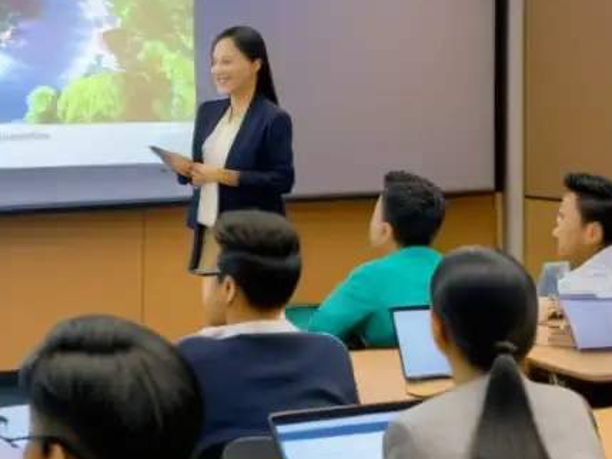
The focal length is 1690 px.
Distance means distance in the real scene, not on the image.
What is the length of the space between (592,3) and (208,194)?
3.31 m

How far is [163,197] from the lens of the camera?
26.6 feet

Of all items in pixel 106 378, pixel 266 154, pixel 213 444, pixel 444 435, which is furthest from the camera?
pixel 266 154

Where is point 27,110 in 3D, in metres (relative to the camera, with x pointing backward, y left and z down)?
(-7.68, 1.27, -0.55)

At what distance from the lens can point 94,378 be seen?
1.66 m

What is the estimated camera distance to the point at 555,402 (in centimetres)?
277

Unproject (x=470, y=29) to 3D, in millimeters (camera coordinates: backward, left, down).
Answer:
(-9218, -877, -1078)

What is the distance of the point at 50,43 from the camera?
305 inches

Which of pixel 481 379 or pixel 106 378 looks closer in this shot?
pixel 106 378

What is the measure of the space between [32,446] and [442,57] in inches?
299

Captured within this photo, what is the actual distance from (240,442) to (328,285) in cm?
526

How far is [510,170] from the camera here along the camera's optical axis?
31.0 ft

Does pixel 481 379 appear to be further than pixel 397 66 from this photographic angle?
No

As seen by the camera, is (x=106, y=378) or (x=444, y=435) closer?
(x=106, y=378)

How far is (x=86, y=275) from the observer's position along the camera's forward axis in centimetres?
808

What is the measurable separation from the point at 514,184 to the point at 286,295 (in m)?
5.81

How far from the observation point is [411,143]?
903 cm

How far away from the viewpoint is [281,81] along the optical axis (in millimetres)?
8553

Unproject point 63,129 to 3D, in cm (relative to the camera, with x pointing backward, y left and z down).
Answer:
(-779, 112, -47)

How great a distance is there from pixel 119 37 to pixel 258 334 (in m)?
4.46

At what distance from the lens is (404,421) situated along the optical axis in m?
2.63

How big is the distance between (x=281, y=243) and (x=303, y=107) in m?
4.86

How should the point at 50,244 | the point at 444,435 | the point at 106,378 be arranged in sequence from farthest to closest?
the point at 50,244 > the point at 444,435 > the point at 106,378
